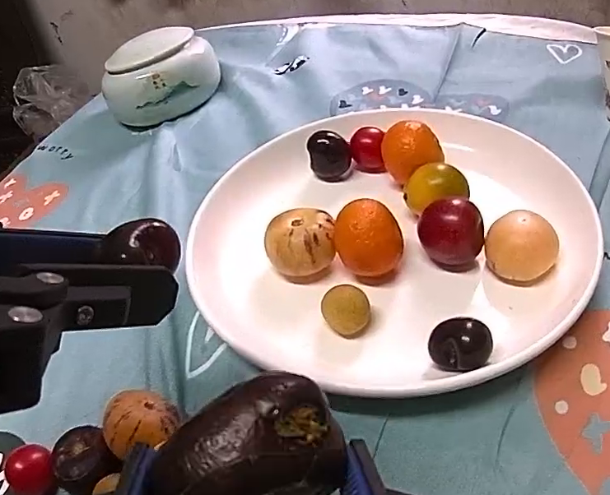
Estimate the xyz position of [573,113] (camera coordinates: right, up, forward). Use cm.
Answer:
(24.4, 12.9, 40.4)

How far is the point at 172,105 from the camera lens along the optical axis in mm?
521

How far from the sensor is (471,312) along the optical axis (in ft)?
0.874

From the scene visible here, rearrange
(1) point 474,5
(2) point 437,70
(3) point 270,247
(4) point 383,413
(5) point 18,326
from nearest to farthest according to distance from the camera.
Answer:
(5) point 18,326 → (4) point 383,413 → (3) point 270,247 → (2) point 437,70 → (1) point 474,5

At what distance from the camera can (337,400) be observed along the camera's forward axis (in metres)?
0.242

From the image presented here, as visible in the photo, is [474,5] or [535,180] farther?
[474,5]

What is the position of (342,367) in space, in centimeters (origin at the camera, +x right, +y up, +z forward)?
(1.9, -6.1, 25.4)

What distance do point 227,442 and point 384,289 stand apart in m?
0.208

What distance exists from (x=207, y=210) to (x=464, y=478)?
0.759 feet

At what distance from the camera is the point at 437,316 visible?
0.269 metres

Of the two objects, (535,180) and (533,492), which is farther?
(535,180)

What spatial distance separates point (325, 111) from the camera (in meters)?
0.476

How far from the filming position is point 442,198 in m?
0.302

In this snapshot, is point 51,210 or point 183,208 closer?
point 183,208

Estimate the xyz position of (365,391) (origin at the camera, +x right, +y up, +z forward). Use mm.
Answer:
(27, -62, 212)

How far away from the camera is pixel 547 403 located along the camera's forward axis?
21.9 centimetres

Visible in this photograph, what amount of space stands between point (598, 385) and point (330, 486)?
189 millimetres

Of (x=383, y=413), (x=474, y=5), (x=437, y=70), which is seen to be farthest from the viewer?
(x=474, y=5)

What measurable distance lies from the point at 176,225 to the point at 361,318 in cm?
18.3

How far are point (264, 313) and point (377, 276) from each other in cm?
7.0

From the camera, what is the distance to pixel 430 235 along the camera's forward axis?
282 mm

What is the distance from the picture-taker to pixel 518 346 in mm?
231

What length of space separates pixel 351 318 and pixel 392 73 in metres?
0.342
